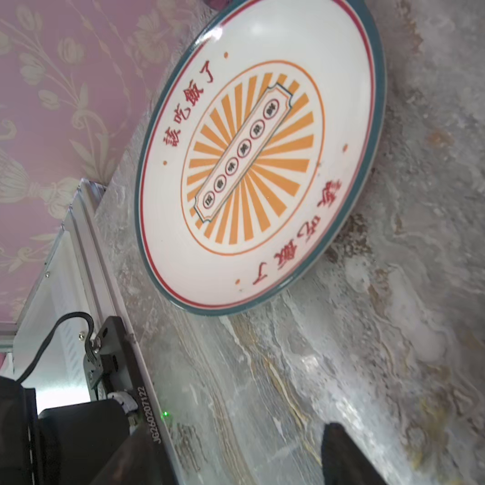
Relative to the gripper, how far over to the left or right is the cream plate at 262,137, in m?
Right: 0.020 m.

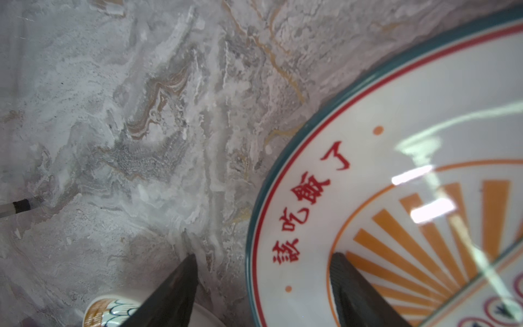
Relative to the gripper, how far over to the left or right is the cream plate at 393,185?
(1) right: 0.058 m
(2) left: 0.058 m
1

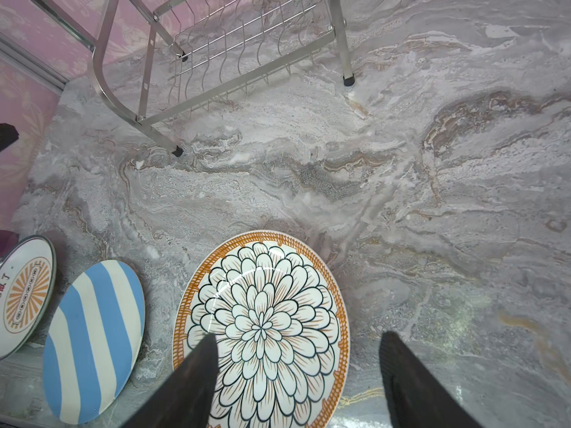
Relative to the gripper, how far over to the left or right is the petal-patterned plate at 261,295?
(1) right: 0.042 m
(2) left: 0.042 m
2

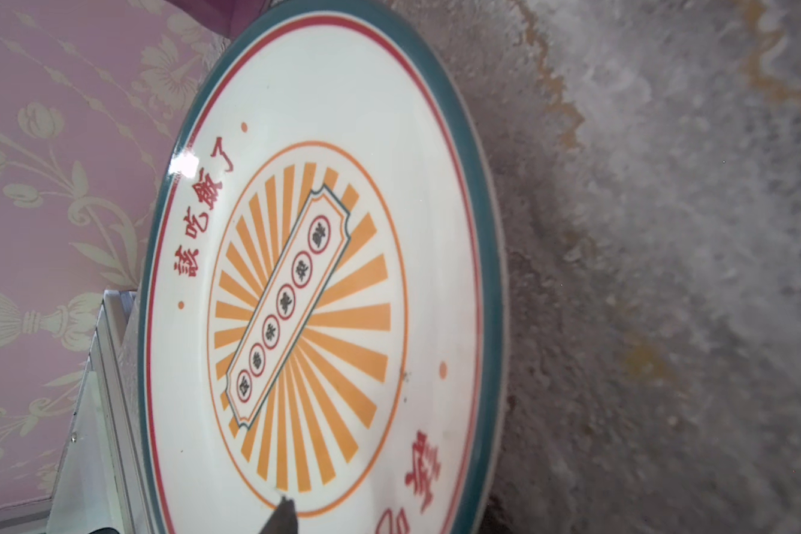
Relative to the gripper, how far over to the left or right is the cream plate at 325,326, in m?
Left: 0.016 m.

